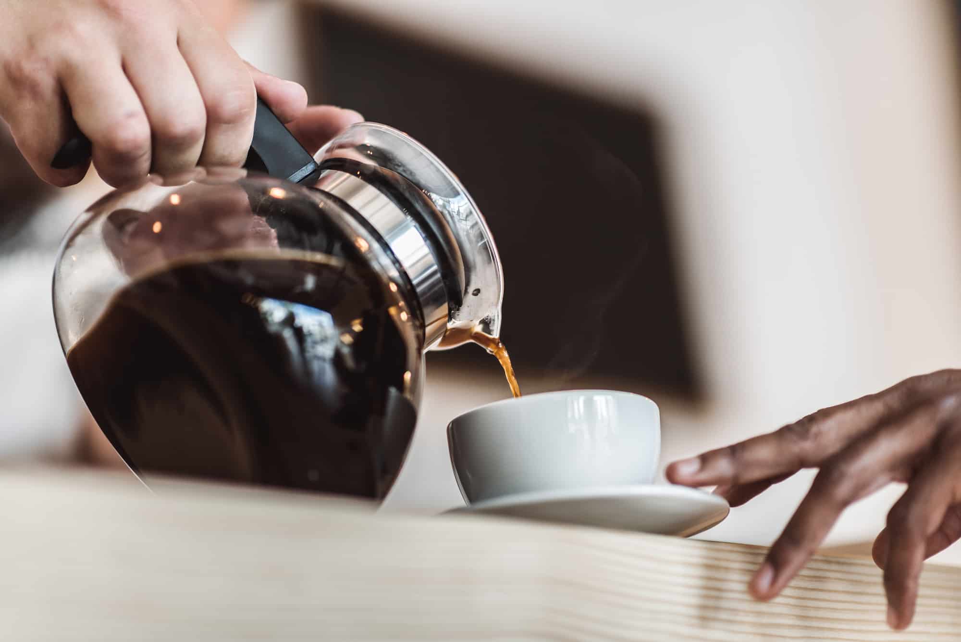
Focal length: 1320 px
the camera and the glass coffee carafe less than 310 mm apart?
No

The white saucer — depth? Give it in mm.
560 mm

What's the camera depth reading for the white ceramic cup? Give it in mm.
637 mm

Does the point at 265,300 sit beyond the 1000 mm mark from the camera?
No

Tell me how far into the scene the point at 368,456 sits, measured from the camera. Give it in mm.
565 mm

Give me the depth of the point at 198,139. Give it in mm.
656 mm

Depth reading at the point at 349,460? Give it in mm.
556 mm

